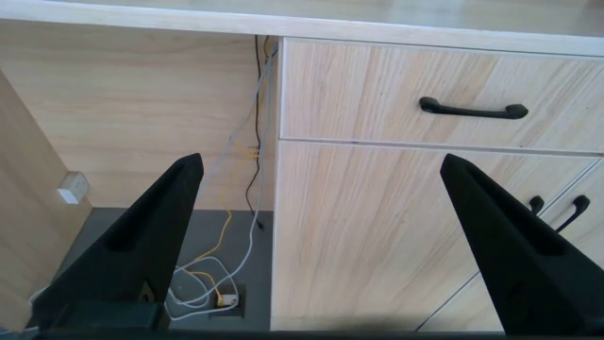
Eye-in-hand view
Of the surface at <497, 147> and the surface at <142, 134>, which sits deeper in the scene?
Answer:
The surface at <142, 134> is further.
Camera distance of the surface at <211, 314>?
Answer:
About 103.8 cm from the camera.
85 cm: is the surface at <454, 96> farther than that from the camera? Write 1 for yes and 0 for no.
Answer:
0
